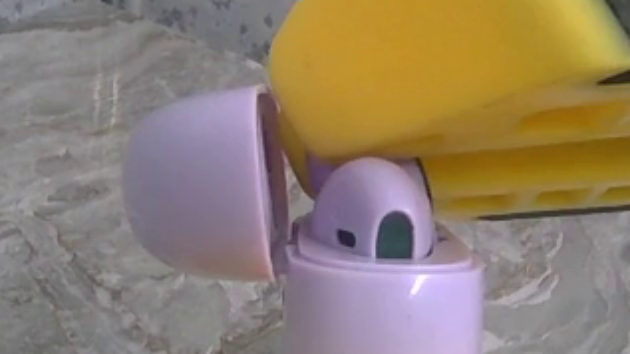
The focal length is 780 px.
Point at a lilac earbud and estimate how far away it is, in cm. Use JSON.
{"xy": [372, 213], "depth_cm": 7.2}
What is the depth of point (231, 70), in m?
0.712
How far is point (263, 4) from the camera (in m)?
0.792
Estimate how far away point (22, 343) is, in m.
0.405
